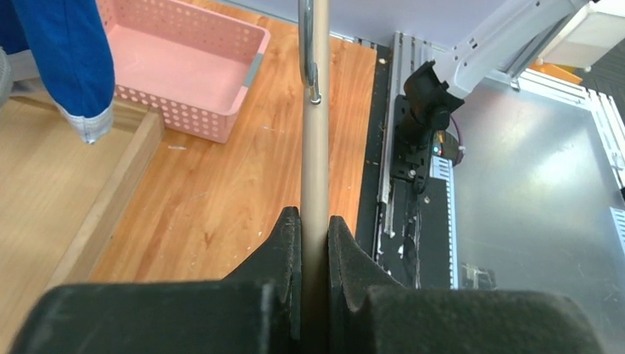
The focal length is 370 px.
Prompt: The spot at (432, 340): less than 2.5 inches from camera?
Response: yes

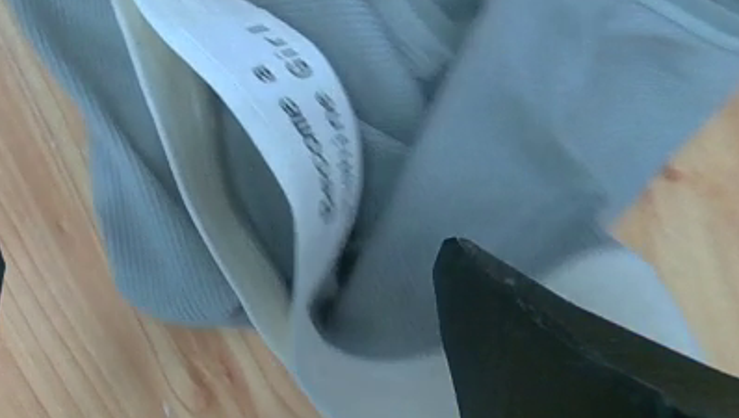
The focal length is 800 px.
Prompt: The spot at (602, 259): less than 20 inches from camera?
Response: yes

